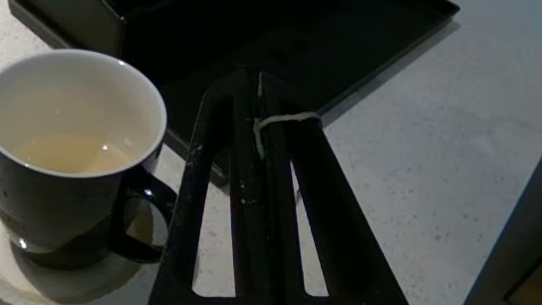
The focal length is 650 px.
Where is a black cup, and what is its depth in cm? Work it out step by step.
Pixel: (70, 103)
Edge pixels: (64, 50), (88, 265)
Apparent span = √((88 - 64)² + (265 - 50)²) = 216 px
Actual span ≈ 11.5 cm
Depth = focal length · actual span / apparent span = 650 · 11.5 / 216 = 34.6 cm
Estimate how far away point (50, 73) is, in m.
0.339
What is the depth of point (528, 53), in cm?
62.2
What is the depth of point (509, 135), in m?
0.529
